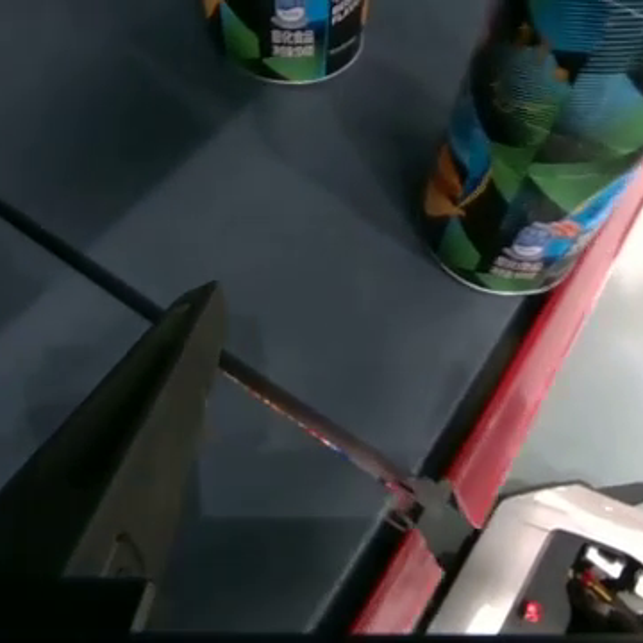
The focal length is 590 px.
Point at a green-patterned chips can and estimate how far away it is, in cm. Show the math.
Location: (292, 38)
Edge pixels: (222, 41), (361, 41)
Size in pixels = 361 − 222 = 139 px
Physical size ≈ 5.7 cm
Depth = focal length × physical size ÷ size in pixels = 590 × 5.7 ÷ 139 = 24.2 cm
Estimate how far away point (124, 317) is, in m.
0.198
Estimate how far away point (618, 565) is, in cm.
93.8
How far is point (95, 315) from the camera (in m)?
0.197
